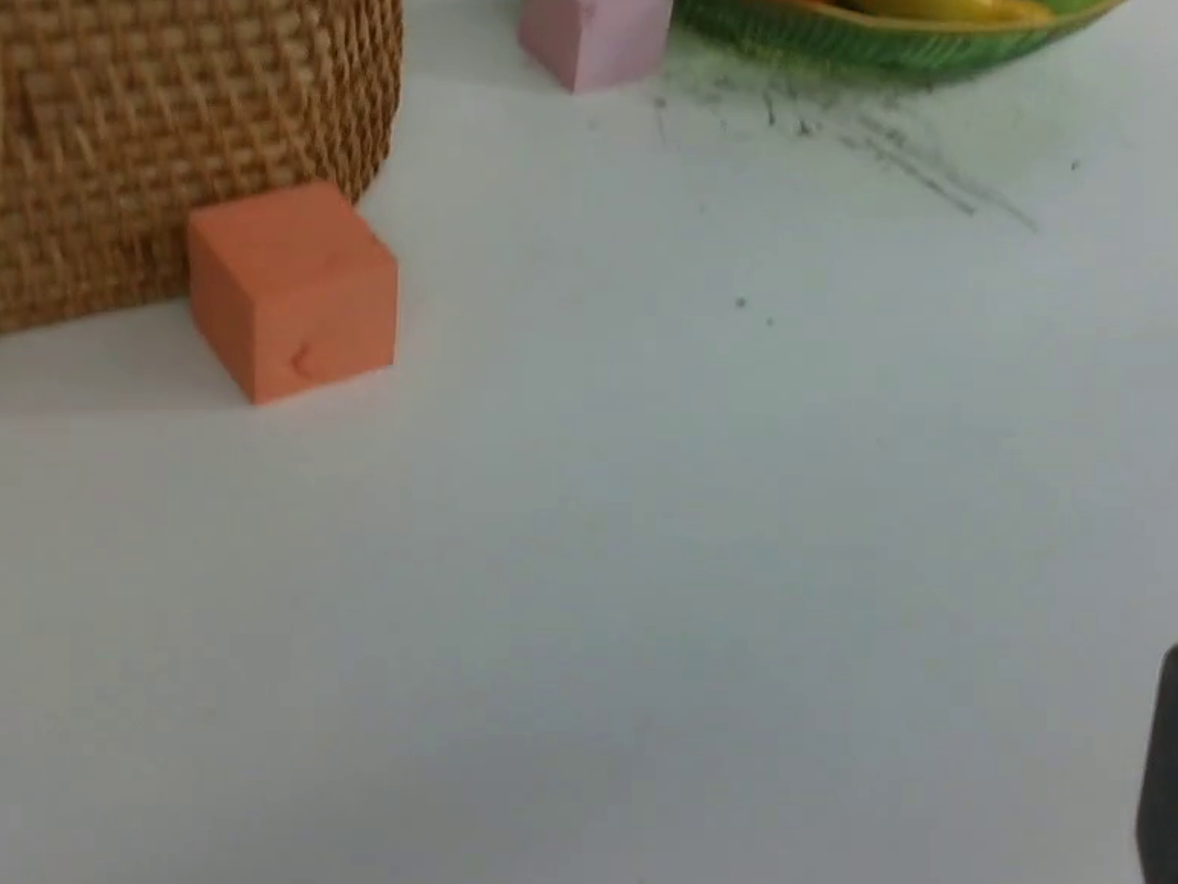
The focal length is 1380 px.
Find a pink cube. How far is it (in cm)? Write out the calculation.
Pixel: (592, 31)
Opposite edges: (522, 8), (668, 22)
Span in pixels = sqrt((668 - 522)^2 + (22 - 8)^2) = 147 px
True span: about 4.8 cm
Depth = focal length * true span / span in pixels = 1380 * 4.8 / 147 = 45.1 cm
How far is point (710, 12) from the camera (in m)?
0.468
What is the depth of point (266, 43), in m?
0.309
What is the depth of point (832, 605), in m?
0.325
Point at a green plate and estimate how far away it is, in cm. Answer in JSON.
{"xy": [769, 23], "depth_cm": 46.1}
